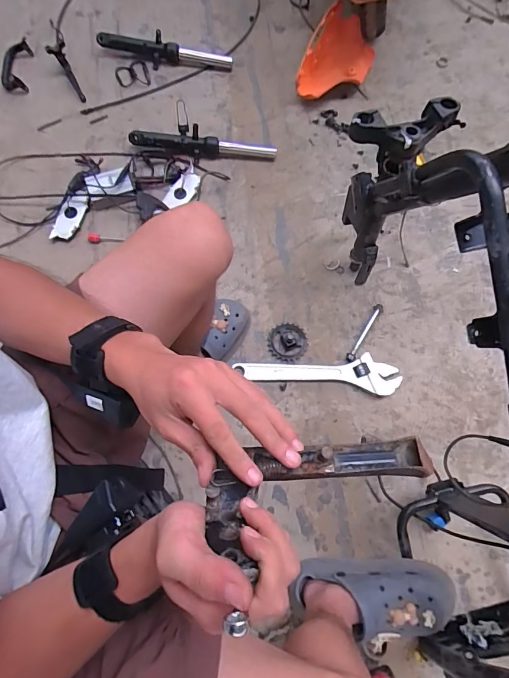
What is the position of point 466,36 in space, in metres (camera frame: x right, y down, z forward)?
(0.612, -0.876, 1.154)

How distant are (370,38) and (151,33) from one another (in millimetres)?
601

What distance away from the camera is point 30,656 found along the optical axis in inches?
11.45

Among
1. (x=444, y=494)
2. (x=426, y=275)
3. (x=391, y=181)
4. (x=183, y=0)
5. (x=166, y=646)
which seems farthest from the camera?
(x=183, y=0)

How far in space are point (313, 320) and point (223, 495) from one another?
0.641m

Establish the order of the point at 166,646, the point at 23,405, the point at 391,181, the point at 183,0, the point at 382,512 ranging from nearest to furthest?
the point at 166,646 → the point at 23,405 → the point at 391,181 → the point at 382,512 → the point at 183,0

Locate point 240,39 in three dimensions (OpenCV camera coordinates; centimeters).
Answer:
(-4.0, -86.4, 115.2)

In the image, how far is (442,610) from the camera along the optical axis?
622mm

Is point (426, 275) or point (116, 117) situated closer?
point (426, 275)

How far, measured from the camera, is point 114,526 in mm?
326

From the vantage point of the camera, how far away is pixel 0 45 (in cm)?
110.6

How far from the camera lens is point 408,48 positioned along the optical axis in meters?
1.146

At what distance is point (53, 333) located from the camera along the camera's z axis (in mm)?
374

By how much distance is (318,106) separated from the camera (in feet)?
3.460

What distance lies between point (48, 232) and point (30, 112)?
389mm

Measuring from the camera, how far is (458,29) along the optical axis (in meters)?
1.154

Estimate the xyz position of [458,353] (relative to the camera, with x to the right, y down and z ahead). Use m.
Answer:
(0.454, 0.033, 0.880)

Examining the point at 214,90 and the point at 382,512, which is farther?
the point at 214,90

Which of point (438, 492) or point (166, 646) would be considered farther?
point (438, 492)

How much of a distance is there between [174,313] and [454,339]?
27.47 inches

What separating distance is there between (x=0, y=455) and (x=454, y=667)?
65.7cm

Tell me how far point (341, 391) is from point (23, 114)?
1074mm

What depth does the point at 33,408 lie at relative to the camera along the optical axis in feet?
1.323
